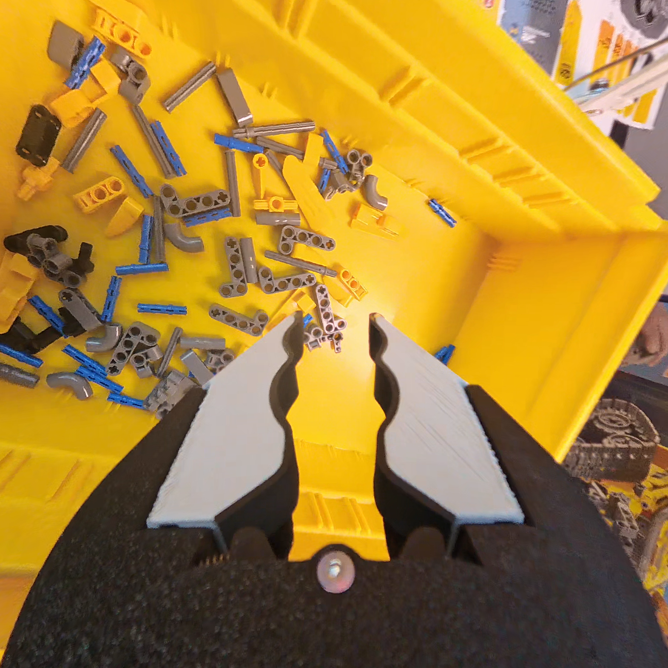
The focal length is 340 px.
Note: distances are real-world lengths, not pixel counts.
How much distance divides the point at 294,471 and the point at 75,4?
0.209 m

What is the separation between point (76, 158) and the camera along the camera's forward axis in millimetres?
161

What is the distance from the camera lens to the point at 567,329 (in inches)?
7.37

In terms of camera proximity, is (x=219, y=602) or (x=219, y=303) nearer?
(x=219, y=602)

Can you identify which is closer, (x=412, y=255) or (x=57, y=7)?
(x=57, y=7)

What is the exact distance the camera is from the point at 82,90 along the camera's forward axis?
0.523 feet

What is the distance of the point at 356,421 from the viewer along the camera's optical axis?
24.8 cm

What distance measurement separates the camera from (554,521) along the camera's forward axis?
60 mm

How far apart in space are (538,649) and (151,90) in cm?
22.7

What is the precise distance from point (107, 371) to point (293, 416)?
0.364 ft

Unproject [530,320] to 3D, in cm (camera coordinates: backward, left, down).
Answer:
(-20.8, -12.0, -0.7)

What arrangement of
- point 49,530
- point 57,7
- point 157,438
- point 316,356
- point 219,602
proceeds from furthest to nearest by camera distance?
point 316,356
point 57,7
point 49,530
point 157,438
point 219,602

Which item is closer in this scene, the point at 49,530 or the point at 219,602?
the point at 219,602

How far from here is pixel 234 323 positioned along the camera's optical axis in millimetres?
199

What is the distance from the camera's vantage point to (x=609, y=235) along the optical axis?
0.603 ft

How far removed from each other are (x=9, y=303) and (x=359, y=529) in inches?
8.03

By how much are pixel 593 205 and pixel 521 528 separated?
0.554 ft

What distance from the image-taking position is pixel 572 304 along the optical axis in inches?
7.47

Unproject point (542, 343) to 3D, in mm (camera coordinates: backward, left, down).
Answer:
(-197, -121, 6)

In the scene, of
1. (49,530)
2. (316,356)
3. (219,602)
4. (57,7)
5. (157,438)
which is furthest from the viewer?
(316,356)

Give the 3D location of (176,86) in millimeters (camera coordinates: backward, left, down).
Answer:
(-170, 74, -115)

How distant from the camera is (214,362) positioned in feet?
0.662

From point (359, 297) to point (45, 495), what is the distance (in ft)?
0.576
